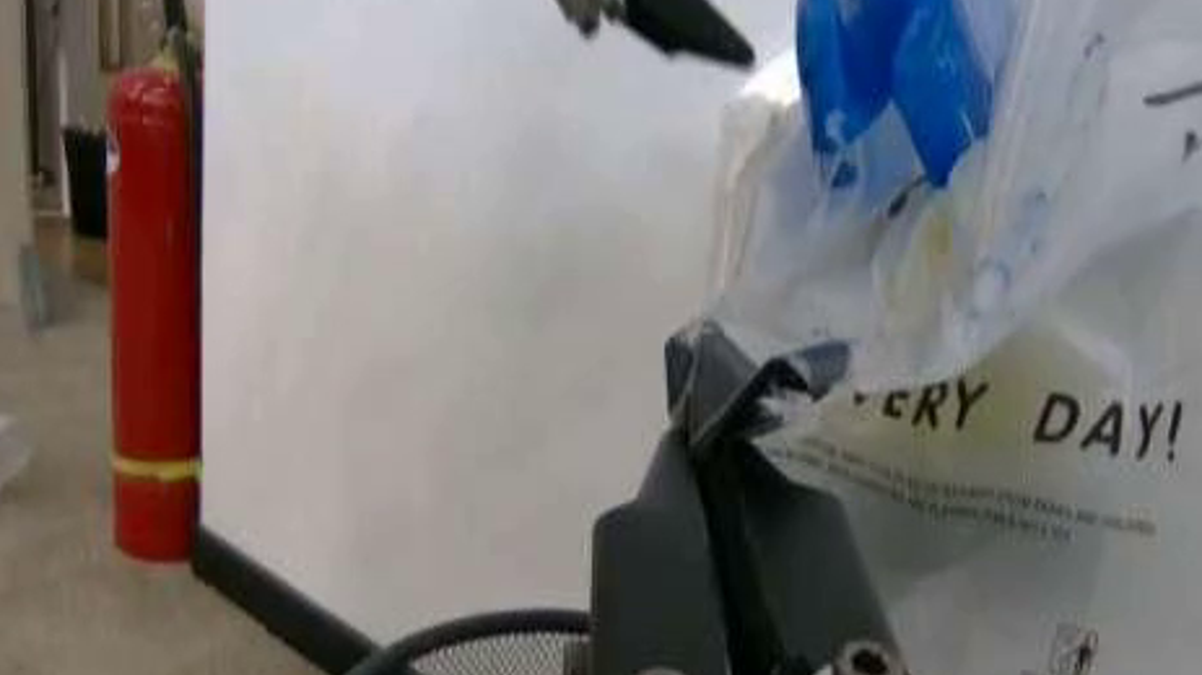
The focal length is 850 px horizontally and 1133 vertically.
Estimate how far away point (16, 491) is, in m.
1.11
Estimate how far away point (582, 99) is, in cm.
62.5
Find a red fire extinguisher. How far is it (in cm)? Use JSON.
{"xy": [149, 138], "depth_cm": 92.0}
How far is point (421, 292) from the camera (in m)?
0.74
